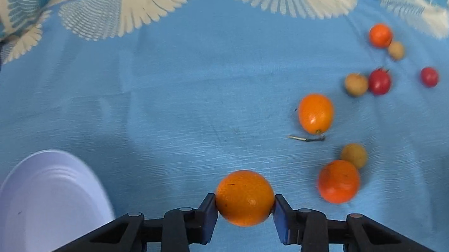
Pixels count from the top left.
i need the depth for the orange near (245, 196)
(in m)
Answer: about 0.13 meters
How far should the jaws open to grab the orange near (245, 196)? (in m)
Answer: about 0.03 meters
